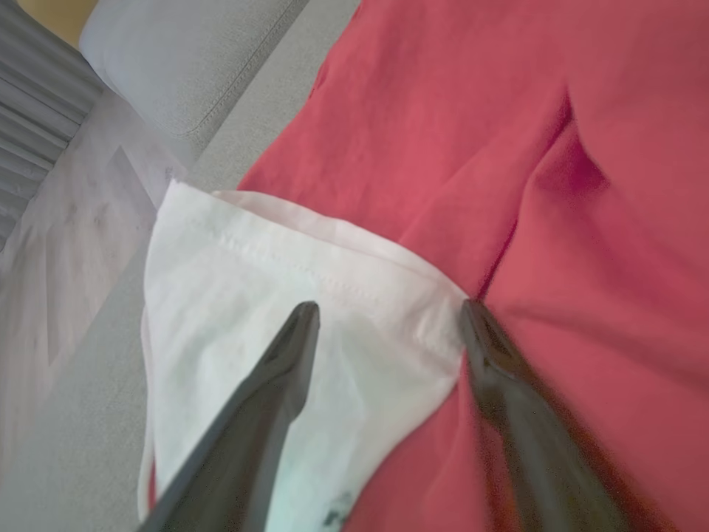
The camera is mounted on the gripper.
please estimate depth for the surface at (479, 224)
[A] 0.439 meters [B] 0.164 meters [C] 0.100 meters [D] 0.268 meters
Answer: C
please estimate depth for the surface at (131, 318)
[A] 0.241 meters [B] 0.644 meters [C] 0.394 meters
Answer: A
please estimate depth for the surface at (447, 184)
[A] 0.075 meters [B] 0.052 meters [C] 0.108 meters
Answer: C
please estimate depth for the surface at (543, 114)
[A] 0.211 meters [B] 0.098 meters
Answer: B
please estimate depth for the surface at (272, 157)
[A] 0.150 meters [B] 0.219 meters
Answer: A
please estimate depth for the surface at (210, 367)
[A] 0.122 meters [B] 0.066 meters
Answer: A
